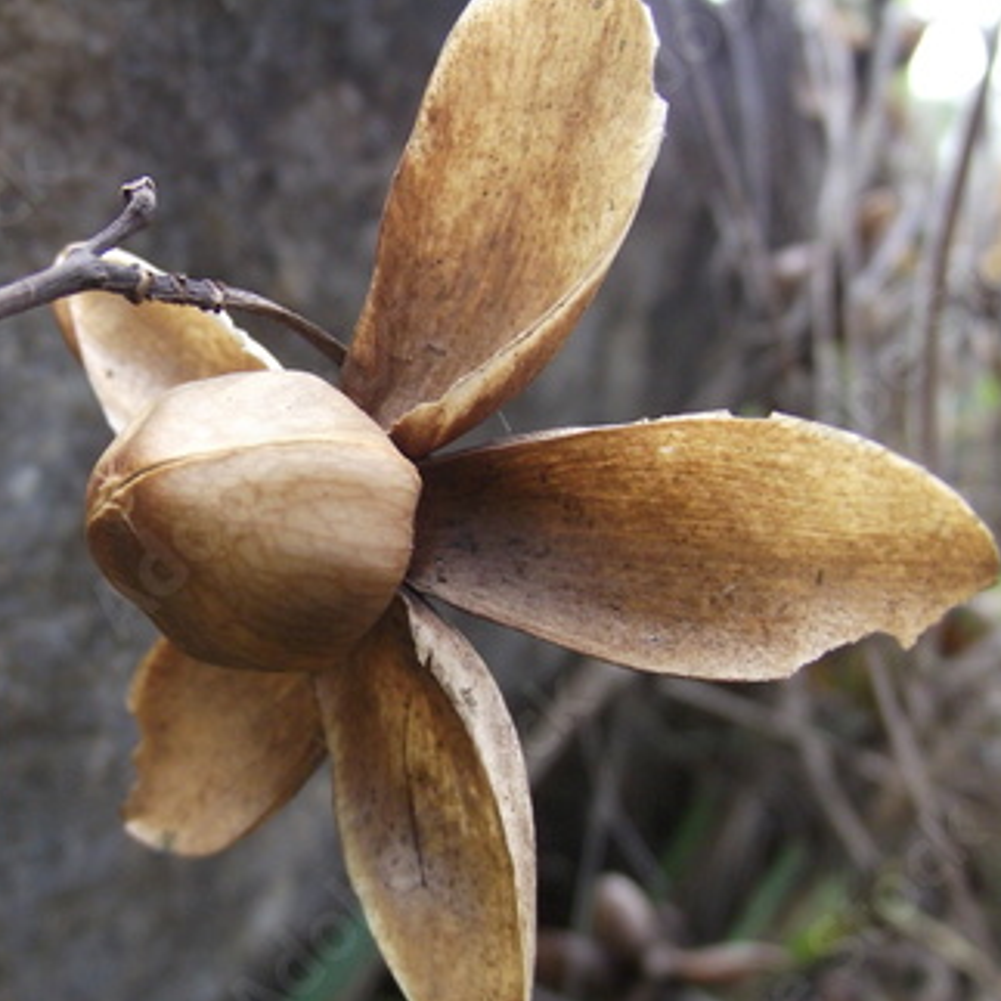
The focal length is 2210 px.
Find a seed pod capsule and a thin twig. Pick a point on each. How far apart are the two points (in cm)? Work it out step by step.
Seed pod capsule: pixel (255, 519), depth: about 17.8 cm
Thin twig: pixel (946, 255), depth: about 31.0 cm
Difference in the image plane: about 10.0 cm
Depth difference = 31.0 - 17.8 = 13.2 cm
Distance = sqrt(difference in the image plane^2 + depth difference^2) = sqrt(10.0^2 + 13.2^2) = 16.6 cm
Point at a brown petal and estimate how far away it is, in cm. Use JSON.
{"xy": [701, 540], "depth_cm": 18.8}
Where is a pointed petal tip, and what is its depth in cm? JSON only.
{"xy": [441, 838], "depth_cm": 19.0}
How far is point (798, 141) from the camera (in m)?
0.428
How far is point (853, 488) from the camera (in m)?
0.184
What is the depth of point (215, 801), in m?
0.210
